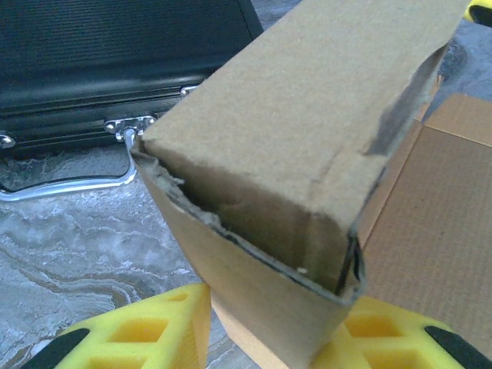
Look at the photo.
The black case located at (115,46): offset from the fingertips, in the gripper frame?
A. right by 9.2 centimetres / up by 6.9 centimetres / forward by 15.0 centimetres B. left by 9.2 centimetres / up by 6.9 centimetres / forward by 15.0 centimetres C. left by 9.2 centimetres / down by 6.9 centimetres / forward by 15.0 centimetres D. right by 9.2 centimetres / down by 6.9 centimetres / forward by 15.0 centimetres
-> B. left by 9.2 centimetres / up by 6.9 centimetres / forward by 15.0 centimetres
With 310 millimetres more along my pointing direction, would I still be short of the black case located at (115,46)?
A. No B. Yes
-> A. No
